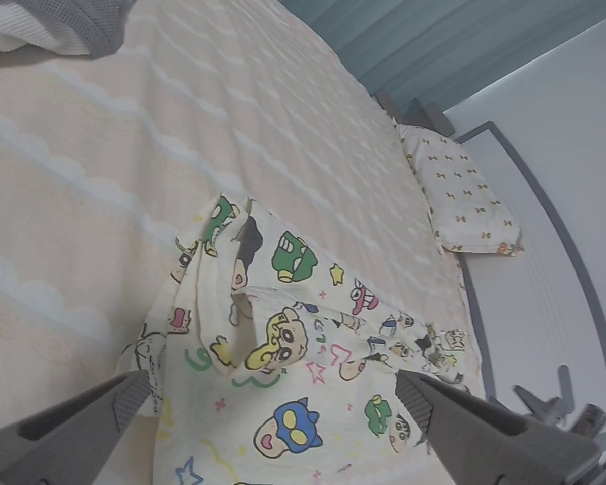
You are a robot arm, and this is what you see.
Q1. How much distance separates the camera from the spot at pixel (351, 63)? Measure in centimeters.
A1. around 131.3 centimetres

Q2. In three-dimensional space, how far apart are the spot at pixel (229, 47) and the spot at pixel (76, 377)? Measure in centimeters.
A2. around 44.3 centimetres

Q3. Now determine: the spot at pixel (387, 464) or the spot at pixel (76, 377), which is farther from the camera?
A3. the spot at pixel (387, 464)

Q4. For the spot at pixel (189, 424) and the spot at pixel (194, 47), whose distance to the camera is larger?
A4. the spot at pixel (194, 47)

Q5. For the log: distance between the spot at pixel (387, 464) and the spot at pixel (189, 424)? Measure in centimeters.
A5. around 25.0 centimetres

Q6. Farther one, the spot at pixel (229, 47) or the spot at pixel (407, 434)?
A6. the spot at pixel (229, 47)

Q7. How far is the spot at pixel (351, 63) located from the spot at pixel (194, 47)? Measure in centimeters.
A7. around 134.9 centimetres

